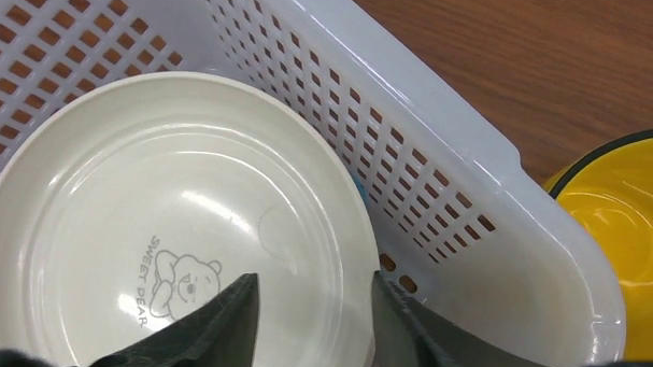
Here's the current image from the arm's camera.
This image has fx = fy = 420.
Q: is the white lattice plastic basket at (474, 240) sitting to the left of the fingers? (Y/N)
A: N
Q: On the image's horizontal axis, does the top plate at (171, 184) fall left or right of the white lattice plastic basket at (474, 240)?
A: left
Q: To land on the top plate at (171, 184), should the white lattice plastic basket at (474, 240) move up or down on screen?
A: up
